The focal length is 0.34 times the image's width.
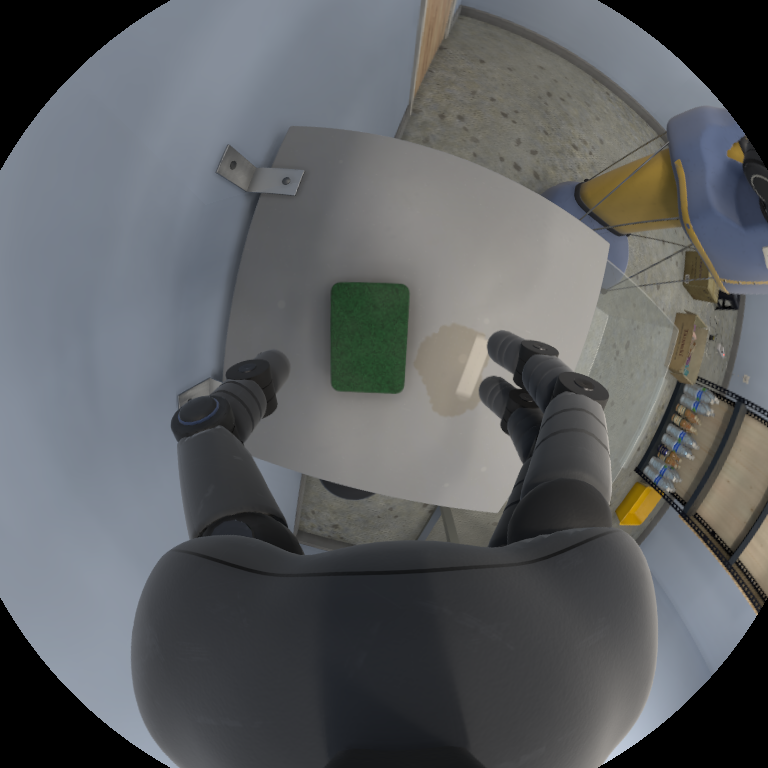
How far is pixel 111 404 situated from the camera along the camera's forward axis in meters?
0.119

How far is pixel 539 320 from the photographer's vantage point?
0.238 m

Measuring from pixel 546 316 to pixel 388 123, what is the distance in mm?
876

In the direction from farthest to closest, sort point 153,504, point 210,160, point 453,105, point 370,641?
1. point 453,105
2. point 153,504
3. point 210,160
4. point 370,641

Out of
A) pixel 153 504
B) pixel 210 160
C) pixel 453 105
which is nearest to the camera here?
pixel 210 160

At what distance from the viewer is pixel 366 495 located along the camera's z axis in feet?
3.065

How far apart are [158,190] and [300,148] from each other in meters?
0.154

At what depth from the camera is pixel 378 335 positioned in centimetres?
21.5

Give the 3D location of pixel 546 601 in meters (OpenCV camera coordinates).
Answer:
(0.020, 0.027, 0.021)

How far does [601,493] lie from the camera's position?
0.041 metres

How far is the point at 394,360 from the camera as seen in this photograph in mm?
222

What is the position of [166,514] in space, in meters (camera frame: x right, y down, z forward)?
(-0.241, 0.145, 0.198)

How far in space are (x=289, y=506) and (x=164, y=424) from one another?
3.430 ft

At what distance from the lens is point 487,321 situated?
241mm

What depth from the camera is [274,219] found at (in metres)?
0.210

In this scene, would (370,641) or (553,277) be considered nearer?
(370,641)

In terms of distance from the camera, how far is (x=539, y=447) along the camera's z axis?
64 millimetres

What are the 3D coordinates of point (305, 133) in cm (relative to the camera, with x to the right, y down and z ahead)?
(-8.1, -25.8, 17.7)

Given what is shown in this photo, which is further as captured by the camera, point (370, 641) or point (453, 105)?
point (453, 105)

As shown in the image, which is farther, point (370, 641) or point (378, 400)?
point (378, 400)

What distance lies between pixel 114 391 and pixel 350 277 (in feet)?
0.732

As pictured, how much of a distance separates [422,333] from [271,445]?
212 millimetres

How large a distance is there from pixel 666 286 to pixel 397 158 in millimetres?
2077
